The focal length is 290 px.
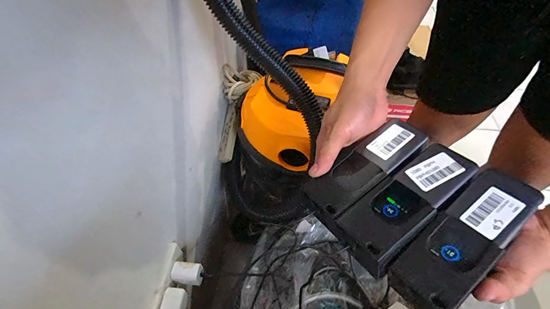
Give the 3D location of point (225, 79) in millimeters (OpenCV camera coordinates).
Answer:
(-123, -185, 706)

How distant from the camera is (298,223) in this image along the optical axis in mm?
508

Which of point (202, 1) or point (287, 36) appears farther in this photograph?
point (287, 36)

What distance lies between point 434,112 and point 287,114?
28.9cm

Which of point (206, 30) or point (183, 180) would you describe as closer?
point (183, 180)

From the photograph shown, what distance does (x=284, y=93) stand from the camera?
22.18 inches

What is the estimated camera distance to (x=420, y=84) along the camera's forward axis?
56.7cm

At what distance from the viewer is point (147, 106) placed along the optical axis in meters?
0.373

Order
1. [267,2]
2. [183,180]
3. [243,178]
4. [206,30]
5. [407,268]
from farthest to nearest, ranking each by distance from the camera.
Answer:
[267,2] → [243,178] → [206,30] → [183,180] → [407,268]

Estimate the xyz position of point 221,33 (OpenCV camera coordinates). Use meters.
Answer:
(-0.126, -0.283, 0.670)

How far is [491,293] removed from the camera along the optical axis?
246 mm

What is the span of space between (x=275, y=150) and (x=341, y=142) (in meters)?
0.217

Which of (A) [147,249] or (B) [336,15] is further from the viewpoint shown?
(B) [336,15]

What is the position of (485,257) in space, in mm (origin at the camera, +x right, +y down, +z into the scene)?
(182, 90, 248)

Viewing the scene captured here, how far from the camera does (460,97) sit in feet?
1.789

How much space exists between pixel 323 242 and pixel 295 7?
2.137ft

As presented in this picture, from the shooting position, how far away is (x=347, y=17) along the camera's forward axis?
0.848m

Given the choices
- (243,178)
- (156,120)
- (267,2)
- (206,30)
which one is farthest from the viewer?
(267,2)

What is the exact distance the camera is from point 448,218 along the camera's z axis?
0.278m

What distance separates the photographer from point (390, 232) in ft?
0.910

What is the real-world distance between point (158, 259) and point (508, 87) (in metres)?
0.656

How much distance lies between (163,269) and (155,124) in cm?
23.1

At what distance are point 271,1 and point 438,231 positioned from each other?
29.21 inches
